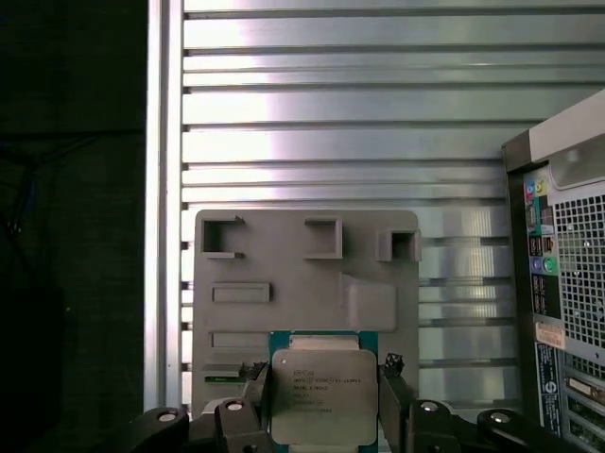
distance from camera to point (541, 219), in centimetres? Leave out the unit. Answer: 33.1
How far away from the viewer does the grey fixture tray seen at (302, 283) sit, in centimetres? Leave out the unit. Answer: 36.2
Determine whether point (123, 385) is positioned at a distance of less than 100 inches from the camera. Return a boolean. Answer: True
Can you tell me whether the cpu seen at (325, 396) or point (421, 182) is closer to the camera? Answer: cpu seen at (325, 396)
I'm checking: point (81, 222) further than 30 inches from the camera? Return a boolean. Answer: True
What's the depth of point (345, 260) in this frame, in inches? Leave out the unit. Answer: 14.3
